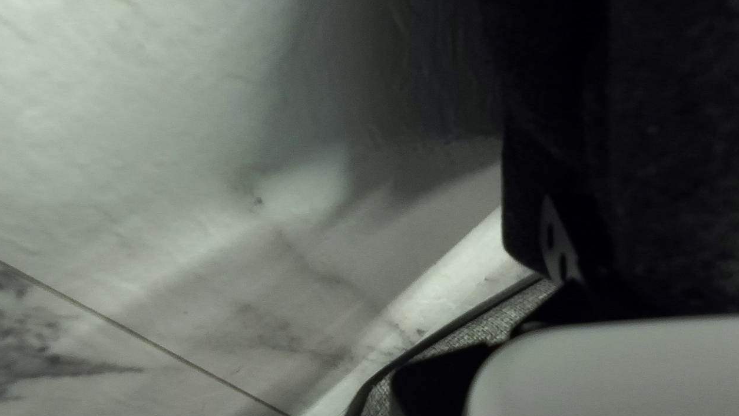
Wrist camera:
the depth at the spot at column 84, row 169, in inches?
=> Around 4.3 in
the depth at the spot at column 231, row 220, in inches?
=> Around 5.5 in
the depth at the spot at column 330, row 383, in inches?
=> Around 8.9 in
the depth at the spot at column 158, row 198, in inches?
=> Around 4.8 in
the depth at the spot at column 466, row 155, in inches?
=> Around 7.3 in
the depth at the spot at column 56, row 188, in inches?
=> Around 4.3 in
